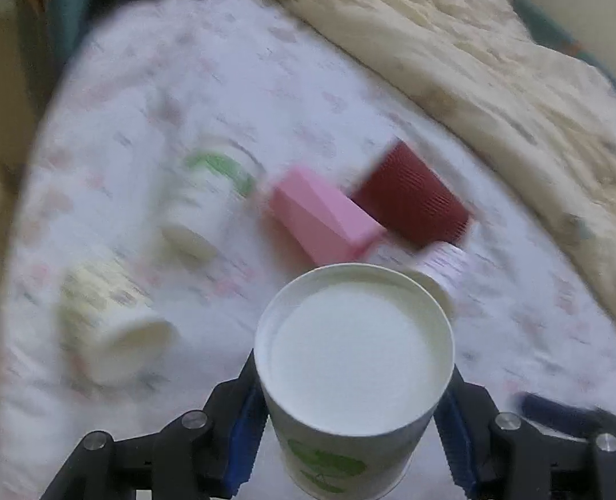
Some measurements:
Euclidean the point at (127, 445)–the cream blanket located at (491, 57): 91.7 centimetres
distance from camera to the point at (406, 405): 7.9 centimetres
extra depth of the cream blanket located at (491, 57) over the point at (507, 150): 22.4 centimetres
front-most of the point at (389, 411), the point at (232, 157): the point at (389, 411)
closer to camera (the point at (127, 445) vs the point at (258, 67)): the point at (127, 445)
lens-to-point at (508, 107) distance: 48.9 centimetres
